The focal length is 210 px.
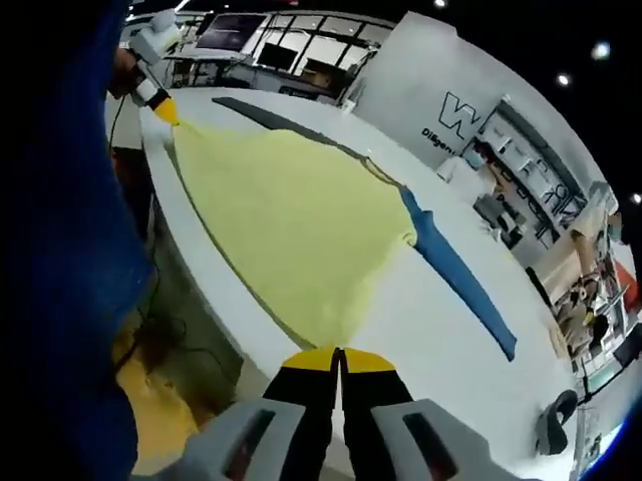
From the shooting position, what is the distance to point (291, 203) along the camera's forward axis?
0.248 m

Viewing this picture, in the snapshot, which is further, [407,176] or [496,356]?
[407,176]

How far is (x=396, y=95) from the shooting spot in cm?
218.4

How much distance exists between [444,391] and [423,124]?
2.978 meters

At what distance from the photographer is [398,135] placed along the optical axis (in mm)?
2497

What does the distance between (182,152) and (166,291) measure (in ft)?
2.388

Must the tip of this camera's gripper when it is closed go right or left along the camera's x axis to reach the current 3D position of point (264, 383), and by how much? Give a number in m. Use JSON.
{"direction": "left", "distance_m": 0.060}

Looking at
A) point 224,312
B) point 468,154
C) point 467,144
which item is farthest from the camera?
point 467,144

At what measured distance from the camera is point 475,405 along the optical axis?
164 mm

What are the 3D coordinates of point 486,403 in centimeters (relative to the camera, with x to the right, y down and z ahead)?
(20.1, 20.1, 17.0)

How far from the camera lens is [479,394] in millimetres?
178

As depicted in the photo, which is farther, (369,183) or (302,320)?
(369,183)

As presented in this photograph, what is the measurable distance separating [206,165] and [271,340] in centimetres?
22.9

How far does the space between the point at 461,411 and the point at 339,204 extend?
314mm

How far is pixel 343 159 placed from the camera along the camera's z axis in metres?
0.425

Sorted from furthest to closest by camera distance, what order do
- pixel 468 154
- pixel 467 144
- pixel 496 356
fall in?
pixel 467 144 > pixel 468 154 > pixel 496 356

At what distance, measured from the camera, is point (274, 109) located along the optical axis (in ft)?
1.711

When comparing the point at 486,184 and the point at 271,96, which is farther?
the point at 486,184

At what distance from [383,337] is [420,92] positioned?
3.046m

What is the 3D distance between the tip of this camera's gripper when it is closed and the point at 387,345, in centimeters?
7.4

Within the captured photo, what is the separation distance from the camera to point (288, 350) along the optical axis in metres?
0.140

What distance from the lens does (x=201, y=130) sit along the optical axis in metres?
0.275

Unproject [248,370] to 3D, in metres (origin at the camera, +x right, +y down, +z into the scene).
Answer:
(-0.062, 0.085, 0.126)

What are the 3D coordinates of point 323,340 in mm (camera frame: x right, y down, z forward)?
(-8, 70, 156)

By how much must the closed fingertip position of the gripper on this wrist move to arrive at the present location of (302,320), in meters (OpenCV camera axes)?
(-0.036, -0.001, 0.032)

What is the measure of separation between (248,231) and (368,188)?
0.258 meters

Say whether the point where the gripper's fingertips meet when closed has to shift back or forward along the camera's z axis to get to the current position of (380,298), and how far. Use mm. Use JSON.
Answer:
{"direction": "forward", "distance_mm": 88}
